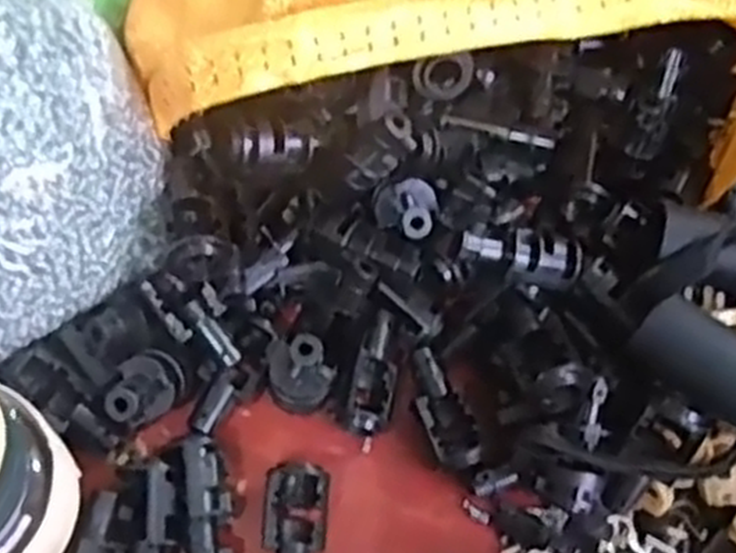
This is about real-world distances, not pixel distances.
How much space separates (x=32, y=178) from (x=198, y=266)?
0.070 m

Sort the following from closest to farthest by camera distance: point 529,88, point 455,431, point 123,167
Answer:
point 123,167 → point 455,431 → point 529,88

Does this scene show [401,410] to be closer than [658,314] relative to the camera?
No

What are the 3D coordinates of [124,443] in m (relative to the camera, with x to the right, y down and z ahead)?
(-0.102, 0.070, 0.393)

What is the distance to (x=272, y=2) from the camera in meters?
0.352

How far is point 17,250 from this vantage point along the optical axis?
34.9cm

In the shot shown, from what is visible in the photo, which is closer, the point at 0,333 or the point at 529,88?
the point at 0,333

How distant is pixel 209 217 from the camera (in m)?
0.385

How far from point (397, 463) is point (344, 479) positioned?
0.079 feet

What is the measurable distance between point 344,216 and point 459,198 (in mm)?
51

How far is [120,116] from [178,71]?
0.101 feet

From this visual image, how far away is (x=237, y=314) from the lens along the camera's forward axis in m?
0.405

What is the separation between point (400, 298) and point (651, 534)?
0.144m

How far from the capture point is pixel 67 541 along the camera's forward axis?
1.158 ft

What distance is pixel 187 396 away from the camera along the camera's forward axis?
399 millimetres

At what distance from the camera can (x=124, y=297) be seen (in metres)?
0.394

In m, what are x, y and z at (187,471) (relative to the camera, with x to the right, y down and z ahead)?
(-0.072, 0.077, 0.371)

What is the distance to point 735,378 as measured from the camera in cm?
36.5

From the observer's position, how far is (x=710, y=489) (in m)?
0.404

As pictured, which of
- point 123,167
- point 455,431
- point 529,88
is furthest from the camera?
point 529,88

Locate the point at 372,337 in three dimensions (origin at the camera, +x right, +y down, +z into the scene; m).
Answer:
(0.001, 0.027, 0.414)

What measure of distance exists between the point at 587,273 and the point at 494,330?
4.6cm

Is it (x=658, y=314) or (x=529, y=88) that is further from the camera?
(x=529, y=88)
